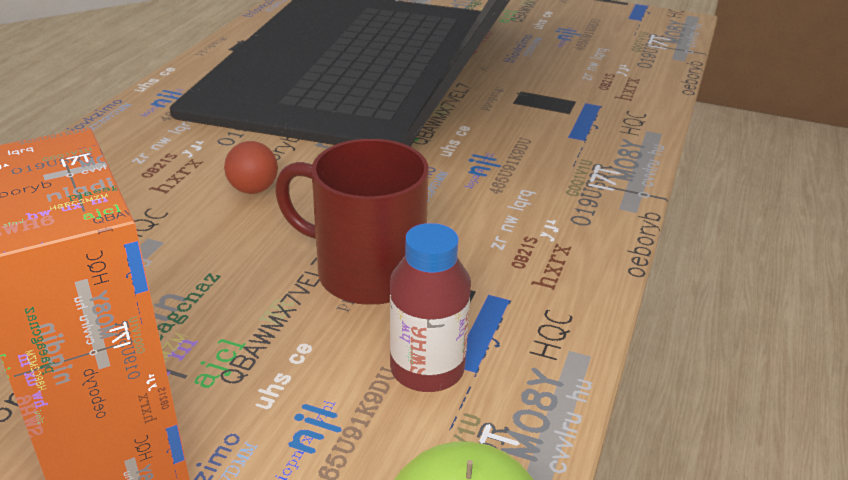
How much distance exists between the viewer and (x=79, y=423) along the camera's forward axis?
0.38 meters

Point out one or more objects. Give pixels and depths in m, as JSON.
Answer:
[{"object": "mug", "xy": [360, 223], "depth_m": 0.546}, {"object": "laptop", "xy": [341, 70], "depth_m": 0.865}]

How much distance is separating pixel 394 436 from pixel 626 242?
0.26 m

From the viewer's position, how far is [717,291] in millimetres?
1667

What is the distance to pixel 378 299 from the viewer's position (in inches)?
22.97

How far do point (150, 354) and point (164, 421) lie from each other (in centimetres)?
4.4

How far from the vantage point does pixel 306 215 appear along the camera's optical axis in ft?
2.21

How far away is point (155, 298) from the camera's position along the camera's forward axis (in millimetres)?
586

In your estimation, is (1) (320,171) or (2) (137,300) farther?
(1) (320,171)

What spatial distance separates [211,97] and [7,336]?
503 millimetres

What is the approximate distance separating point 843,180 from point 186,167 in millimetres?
1772

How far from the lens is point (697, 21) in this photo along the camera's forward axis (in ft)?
3.39

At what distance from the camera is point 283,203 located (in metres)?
0.61

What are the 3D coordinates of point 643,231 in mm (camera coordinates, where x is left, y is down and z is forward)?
(-173, -7, 666)

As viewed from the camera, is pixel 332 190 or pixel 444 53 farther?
pixel 444 53

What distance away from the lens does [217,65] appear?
34.24 inches

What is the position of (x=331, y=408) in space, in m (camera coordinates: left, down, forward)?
(0.055, 0.101, 0.507)

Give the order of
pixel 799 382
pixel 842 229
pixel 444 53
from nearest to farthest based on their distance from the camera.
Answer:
pixel 444 53 < pixel 799 382 < pixel 842 229
